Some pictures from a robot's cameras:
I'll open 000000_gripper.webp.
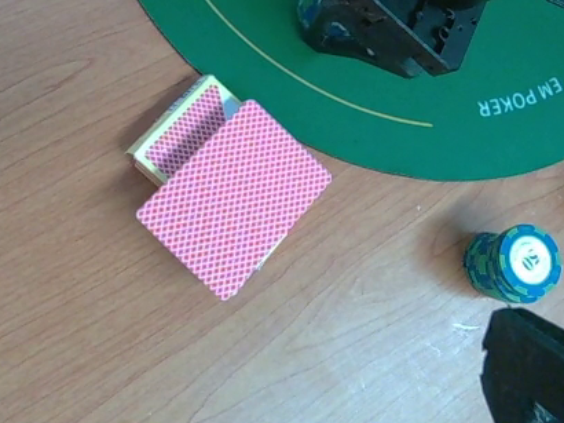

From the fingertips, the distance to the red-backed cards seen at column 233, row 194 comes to 18.6 centimeters.
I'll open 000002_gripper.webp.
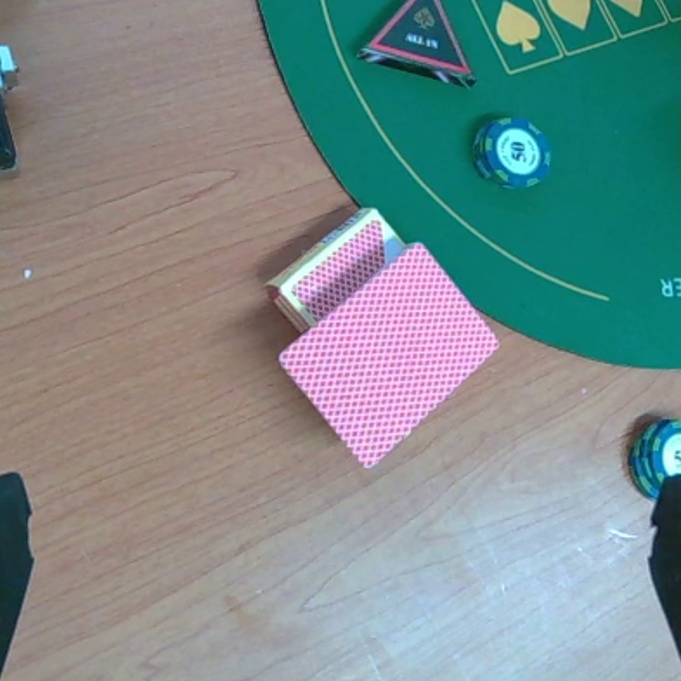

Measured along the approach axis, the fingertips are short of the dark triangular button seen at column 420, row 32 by 32.4 centimeters.
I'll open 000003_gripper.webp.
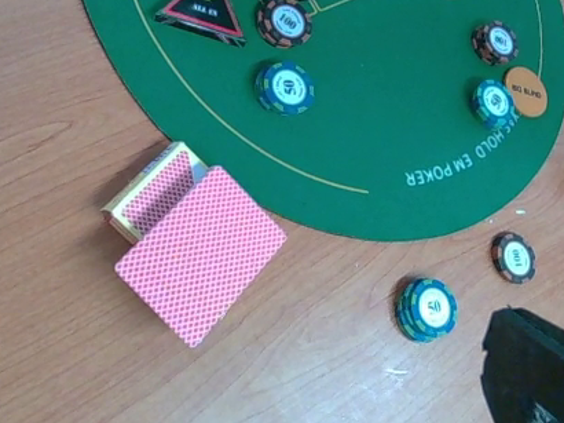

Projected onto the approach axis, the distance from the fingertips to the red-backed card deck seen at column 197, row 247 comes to 18.9 centimeters.
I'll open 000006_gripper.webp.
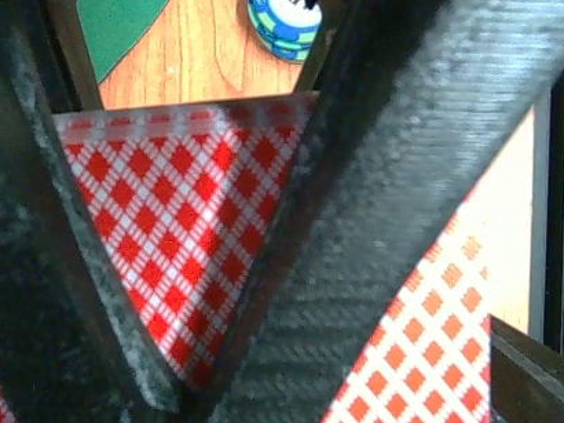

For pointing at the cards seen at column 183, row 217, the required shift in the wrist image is up.
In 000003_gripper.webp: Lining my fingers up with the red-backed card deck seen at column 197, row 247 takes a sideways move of 2.3 centimeters left.
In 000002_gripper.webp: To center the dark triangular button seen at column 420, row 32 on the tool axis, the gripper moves 4.3 centimeters right and 3.6 centimeters up.
